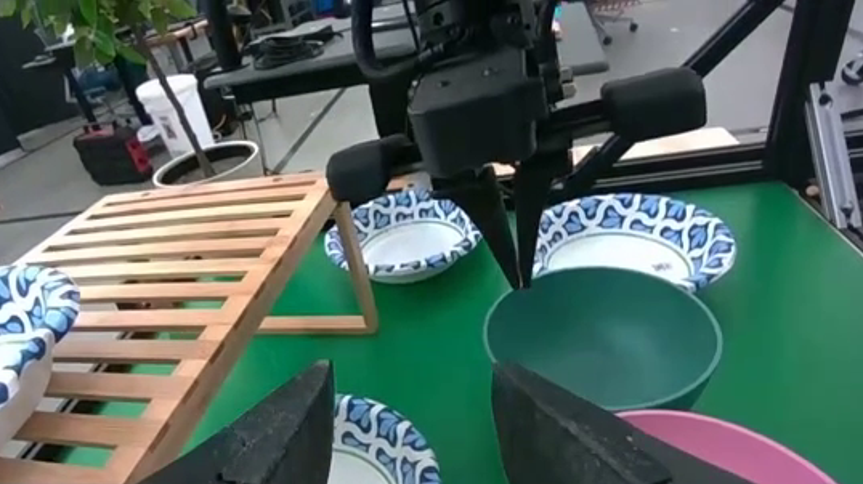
Is the gripper going to be short of the bowl at x=607, y=329 even after moving 6 inches in the direction it points? Return a boolean. Answer: True
What side-to-side motion aligns the claw with the bowl at x=607, y=329? Roughly is fine. Answer: 7 inches to the right or so.
